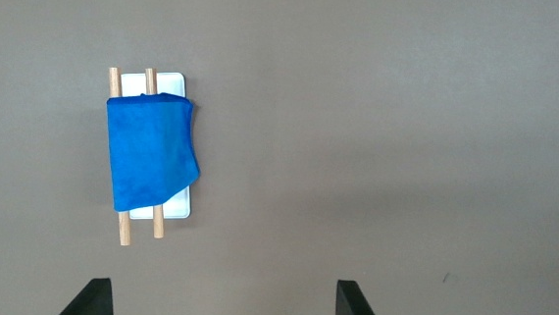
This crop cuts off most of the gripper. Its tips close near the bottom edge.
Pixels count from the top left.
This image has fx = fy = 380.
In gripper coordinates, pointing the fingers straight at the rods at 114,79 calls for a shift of 163 mm left and 135 mm up.
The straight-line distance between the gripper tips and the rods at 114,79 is 398 mm.
